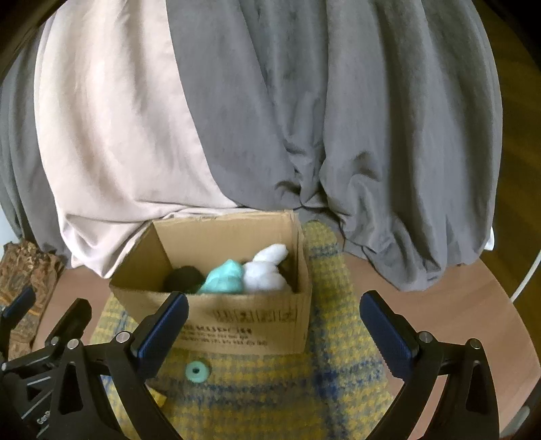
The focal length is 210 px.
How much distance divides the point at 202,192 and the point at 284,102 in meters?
0.266

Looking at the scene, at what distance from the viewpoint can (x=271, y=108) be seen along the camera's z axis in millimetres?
304

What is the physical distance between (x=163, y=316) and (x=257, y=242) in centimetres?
24.4

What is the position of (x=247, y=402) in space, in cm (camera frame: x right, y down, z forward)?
(-3.5, 22.4, 20.6)

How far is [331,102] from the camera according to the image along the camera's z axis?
0.263 m

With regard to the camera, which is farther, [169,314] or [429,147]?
[429,147]

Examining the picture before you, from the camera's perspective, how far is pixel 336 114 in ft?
0.893

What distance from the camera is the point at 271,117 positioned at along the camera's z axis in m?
0.312

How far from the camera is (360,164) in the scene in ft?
1.176

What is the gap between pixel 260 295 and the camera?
0.176m

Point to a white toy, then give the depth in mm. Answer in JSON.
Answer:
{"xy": [265, 272], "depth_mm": 274}

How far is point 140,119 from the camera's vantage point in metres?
0.287

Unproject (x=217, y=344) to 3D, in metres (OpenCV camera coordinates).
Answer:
(-0.074, 0.147, 0.240)

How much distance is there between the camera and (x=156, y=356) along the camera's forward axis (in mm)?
65

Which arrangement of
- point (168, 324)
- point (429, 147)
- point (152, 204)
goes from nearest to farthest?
point (168, 324), point (429, 147), point (152, 204)

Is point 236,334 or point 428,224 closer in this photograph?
point 236,334

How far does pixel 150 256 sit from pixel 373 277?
407mm

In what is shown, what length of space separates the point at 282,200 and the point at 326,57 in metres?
0.335
